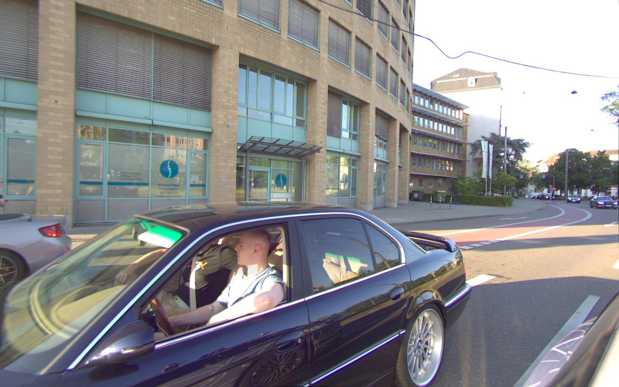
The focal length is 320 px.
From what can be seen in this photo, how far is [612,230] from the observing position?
13975mm

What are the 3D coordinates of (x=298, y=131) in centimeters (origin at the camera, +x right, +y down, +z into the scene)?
(-38, -292, 1667)

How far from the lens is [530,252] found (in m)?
8.13

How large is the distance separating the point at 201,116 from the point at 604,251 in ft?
45.3

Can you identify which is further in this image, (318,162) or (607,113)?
(607,113)

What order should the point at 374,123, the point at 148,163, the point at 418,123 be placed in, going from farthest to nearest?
the point at 418,123 > the point at 374,123 > the point at 148,163

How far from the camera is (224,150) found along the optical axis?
13006mm

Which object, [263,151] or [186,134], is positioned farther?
[263,151]

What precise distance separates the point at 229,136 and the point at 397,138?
16.1 meters

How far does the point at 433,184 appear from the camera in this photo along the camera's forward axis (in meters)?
52.8

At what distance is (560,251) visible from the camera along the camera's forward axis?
8490 mm

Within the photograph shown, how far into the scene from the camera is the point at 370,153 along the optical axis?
68.5ft

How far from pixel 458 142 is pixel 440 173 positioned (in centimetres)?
1131

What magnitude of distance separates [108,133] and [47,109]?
1816 millimetres

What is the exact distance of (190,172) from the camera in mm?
12883

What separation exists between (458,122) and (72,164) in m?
59.2

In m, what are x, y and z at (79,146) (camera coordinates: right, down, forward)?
(-7.55, -1.39, 10.72)

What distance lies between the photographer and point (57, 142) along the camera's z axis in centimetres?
976

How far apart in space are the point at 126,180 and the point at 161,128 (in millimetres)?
2262

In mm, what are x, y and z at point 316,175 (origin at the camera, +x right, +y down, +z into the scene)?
(597, -721, 16643)

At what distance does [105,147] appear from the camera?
11157 millimetres

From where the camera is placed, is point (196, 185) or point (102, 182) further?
point (196, 185)

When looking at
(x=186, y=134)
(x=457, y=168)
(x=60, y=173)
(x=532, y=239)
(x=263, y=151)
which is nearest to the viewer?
(x=60, y=173)
